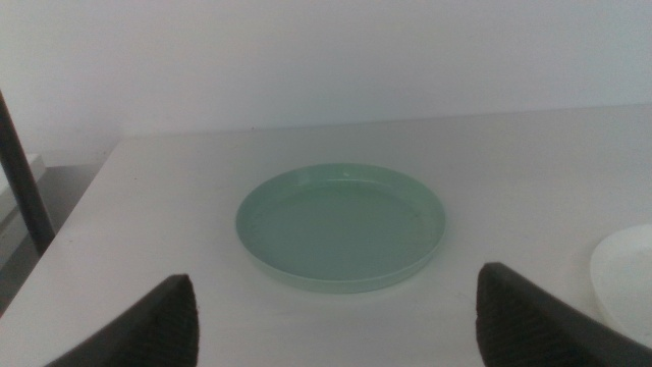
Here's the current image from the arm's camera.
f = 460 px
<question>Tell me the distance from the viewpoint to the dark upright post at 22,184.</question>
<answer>From the lens, the dark upright post at 22,184 is about 15.6 inches away.</answer>
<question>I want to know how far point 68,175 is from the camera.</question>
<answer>From the lens, point 68,175 is about 25.1 inches away.</answer>
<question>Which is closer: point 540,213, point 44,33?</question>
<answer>Of point 44,33 and point 540,213, the one nearer the lens is point 540,213.</answer>
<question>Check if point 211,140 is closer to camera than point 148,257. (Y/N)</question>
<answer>N.</answer>
